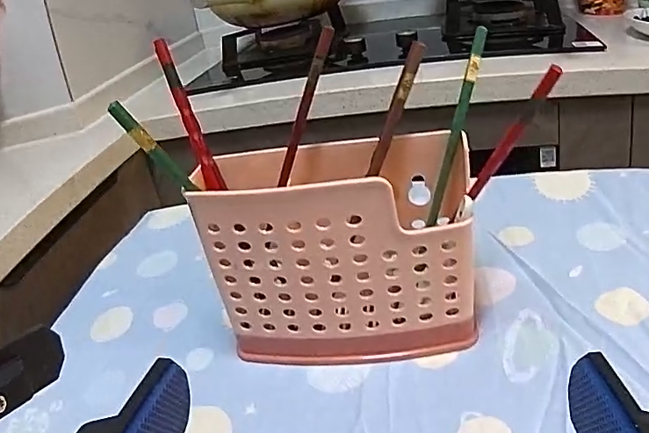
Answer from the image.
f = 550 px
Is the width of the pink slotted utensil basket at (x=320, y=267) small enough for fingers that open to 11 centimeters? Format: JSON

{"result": false}

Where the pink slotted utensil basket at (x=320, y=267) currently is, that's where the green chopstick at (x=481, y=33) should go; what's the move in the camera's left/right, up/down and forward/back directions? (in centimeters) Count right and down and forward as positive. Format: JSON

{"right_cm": -10.6, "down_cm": 15.5, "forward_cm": 0.2}

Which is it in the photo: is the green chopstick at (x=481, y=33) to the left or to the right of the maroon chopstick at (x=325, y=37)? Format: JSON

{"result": "right"}

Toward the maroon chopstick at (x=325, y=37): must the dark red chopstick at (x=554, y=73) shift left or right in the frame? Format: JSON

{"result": "left"}

